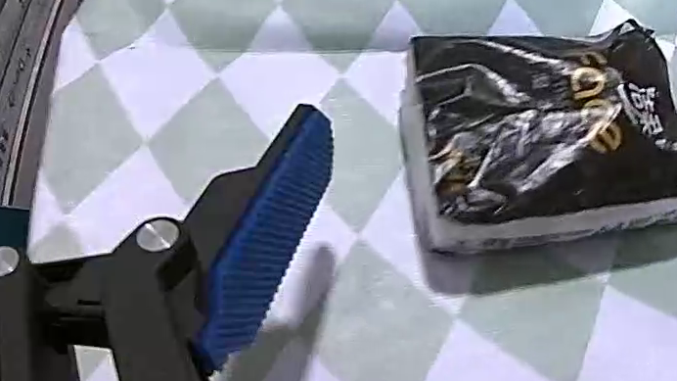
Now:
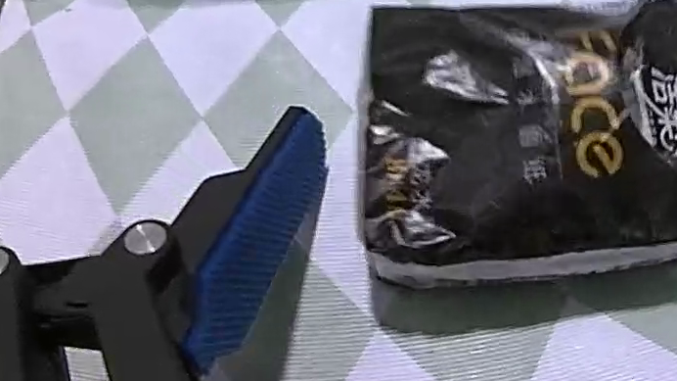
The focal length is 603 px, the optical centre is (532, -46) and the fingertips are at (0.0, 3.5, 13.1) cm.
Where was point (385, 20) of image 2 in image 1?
[426, 47]
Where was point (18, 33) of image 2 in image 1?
[84, 66]
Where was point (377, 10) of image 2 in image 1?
[416, 40]
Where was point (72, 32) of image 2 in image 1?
[142, 69]
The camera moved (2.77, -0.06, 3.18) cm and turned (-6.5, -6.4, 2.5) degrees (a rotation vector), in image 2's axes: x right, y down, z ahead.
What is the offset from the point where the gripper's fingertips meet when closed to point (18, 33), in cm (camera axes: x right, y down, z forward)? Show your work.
Match in image 1: (84, 66)
Lens distortion: too large to triangulate
Depth ~ 11.3 cm
Right of the camera ~ -13.4 cm
Down from the camera ~ 2.1 cm
From the fingertips = (right, down, depth) - fingertips = (-13.4, 2.1, 11.3) - (0.0, 3.5, 13.1) = (-13.4, -1.4, -1.8) cm
Is that point where the fingertips would close? no
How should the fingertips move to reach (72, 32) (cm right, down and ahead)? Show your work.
Match in image 1: (142, 69)
Lens distortion: too large to triangulate
Depth ~ 12.0 cm
Right of the camera ~ -11.7 cm
Down from the camera ~ 2.0 cm
From the fingertips = (right, down, depth) - fingertips = (-11.7, 2.0, 12.0) - (0.0, 3.5, 13.1) = (-11.7, -1.5, -1.1) cm
Is that point where the fingertips would close? no
